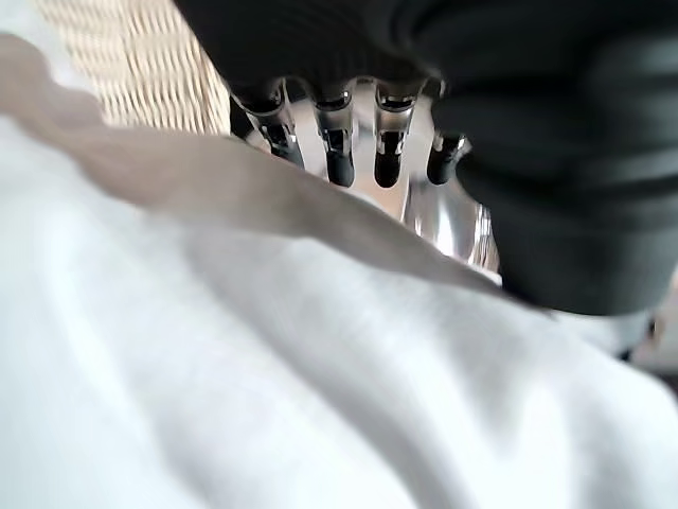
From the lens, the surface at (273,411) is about 2.5 in away.
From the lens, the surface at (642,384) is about 2.9 in away.
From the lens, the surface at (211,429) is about 2.5 in away.
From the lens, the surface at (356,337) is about 2.8 in away.
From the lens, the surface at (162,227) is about 3.2 in away.
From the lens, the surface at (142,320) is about 2.8 in away.
